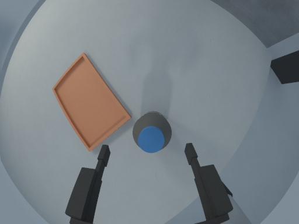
Is the bottle located at <152, 134> at less than 55 millimetres from the camera?
[A] No
[B] Yes
A
How far away does the tray located at <89, 103> sit from the point where this was shot?
[A] 164 millimetres
[B] 250 millimetres
B
Any idea how far the spot at pixel <166, 29> is from the tray located at <89, 103>?
[A] 255 millimetres
[B] 513 millimetres
A
What depth would a depth sensor at the camera report for the spot at pixel <278, 145>?
[A] 1023 millimetres
[B] 681 millimetres
A
